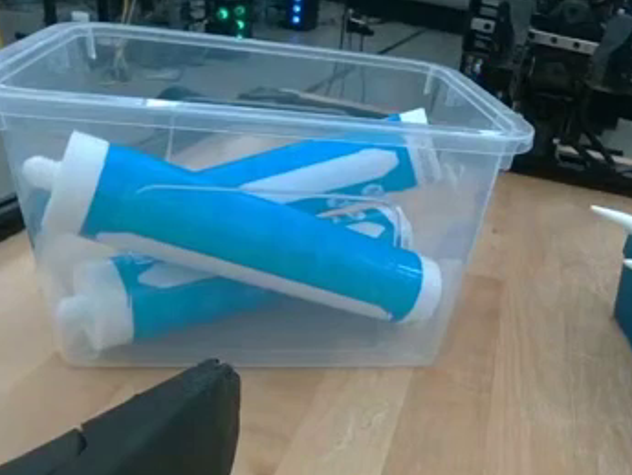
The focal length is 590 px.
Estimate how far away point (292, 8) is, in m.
4.914
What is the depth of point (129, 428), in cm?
7.4
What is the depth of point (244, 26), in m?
4.391
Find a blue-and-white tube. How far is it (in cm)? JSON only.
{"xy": [134, 202], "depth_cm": 26.0}
